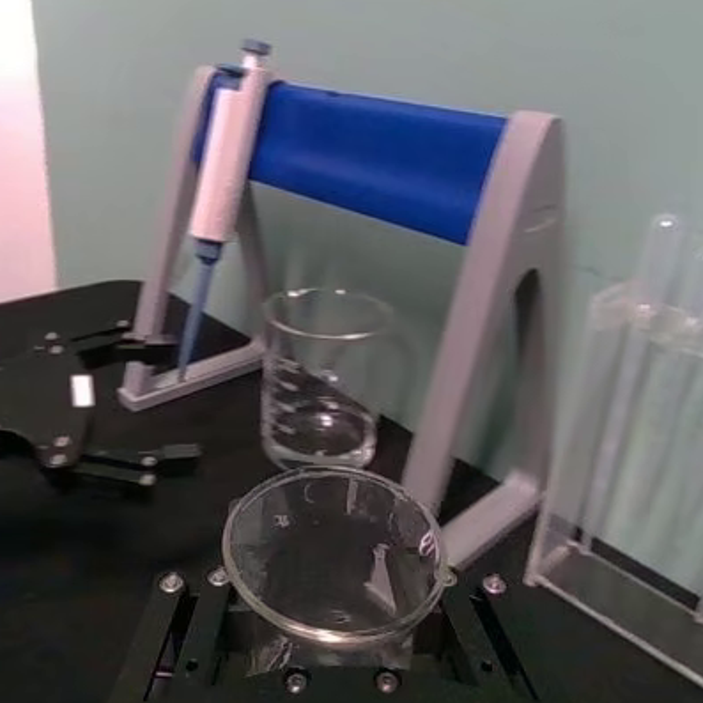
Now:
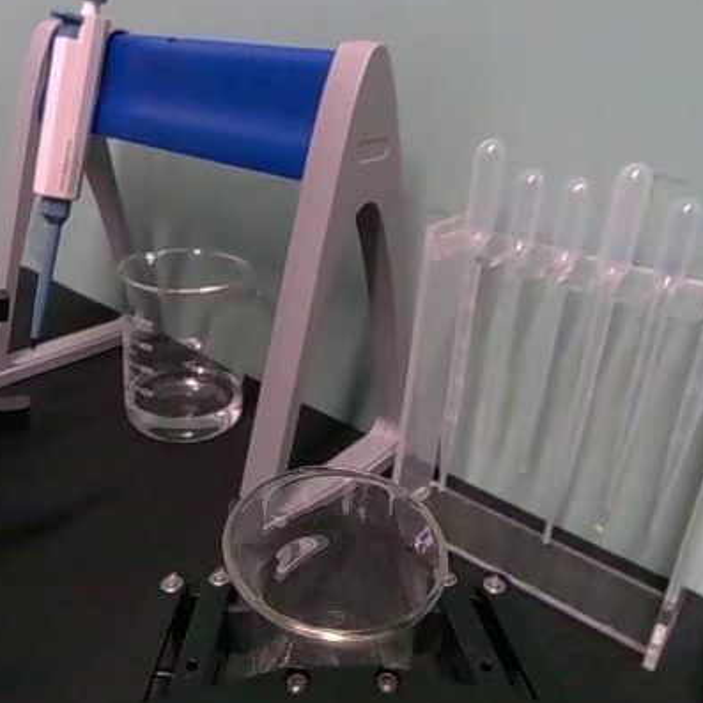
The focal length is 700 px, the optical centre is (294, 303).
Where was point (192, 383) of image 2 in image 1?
[325, 418]
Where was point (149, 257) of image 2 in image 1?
[291, 295]
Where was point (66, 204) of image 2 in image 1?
[219, 245]
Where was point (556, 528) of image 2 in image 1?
out of view
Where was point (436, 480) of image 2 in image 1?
[577, 541]
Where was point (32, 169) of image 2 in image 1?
[188, 209]
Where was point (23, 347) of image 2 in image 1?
[165, 371]
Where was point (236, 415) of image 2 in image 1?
[369, 454]
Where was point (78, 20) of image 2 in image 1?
[242, 73]
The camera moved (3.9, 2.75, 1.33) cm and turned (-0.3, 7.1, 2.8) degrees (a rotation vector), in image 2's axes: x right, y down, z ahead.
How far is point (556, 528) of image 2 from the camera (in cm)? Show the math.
In image 1: out of view, so can't triangulate
Depth ~ 42.2 cm
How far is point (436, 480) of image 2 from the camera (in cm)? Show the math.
In image 1: (577, 541)
Lens distortion: small
Without the rotation = (577, 541) rotated by (0.3, -7.1, -2.8) degrees = (491, 516)
Parallax in x = 491 - 436 = 55 px
Pixels from centre = 491 - 294 = 197 px
Depth = (focal length * move right - pixels from centre * move ahead) / parallax = (700 * 3.9 - 197 * 1.33) / 55 = (2730 - 262.01) / 55 = 2467.99 / 55 = 44.9 cm
